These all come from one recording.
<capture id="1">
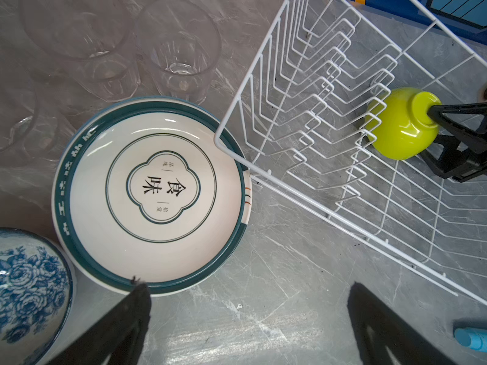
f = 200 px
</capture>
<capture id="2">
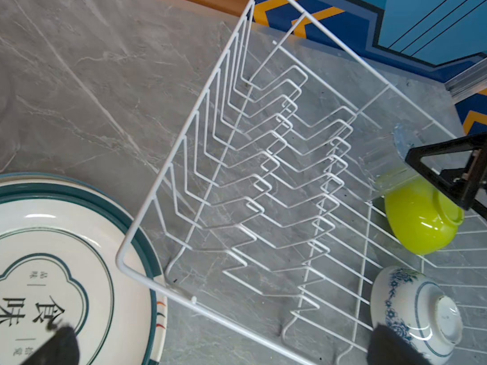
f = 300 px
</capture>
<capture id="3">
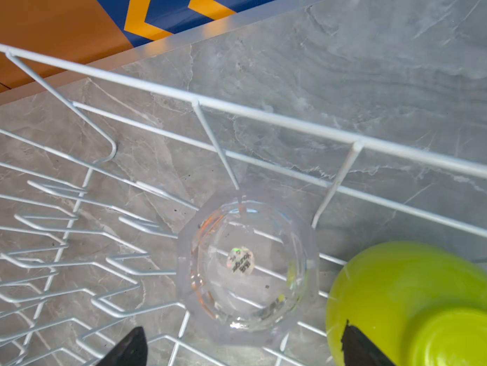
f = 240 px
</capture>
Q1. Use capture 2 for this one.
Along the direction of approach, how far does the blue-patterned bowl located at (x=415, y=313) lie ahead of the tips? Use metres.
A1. 0.173

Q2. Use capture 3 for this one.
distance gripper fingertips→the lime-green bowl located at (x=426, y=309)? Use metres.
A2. 0.094

